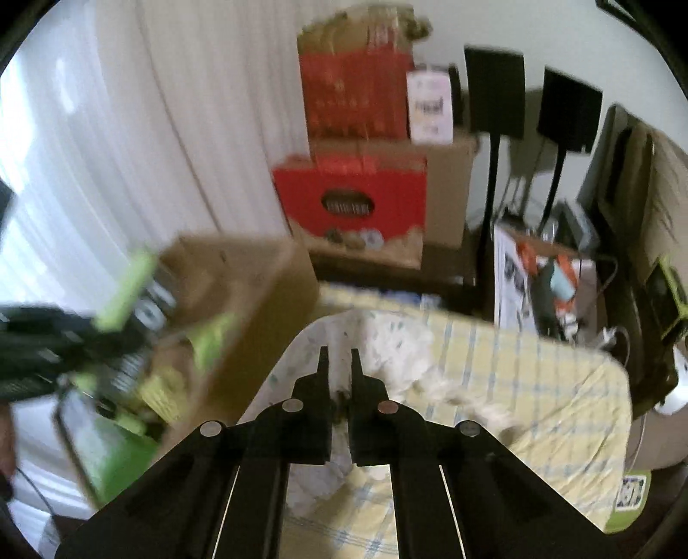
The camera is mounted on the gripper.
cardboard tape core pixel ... Cardboard tape core not found
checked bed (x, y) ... 537,387
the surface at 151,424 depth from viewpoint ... 21.6 cm
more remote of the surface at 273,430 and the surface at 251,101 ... The surface at 251,101
